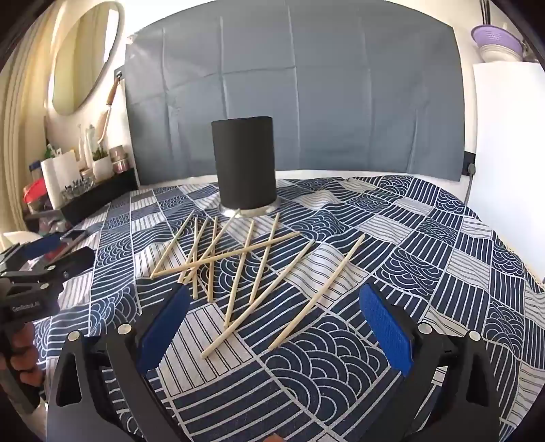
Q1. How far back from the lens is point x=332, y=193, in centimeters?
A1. 40.9cm

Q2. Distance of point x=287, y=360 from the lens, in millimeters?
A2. 131mm

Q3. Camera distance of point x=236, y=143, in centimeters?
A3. 30.3cm

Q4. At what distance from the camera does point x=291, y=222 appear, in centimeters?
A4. 32.7cm

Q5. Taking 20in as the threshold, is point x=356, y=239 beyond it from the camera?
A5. no

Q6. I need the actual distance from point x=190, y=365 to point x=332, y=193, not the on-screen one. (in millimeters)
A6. 380mm

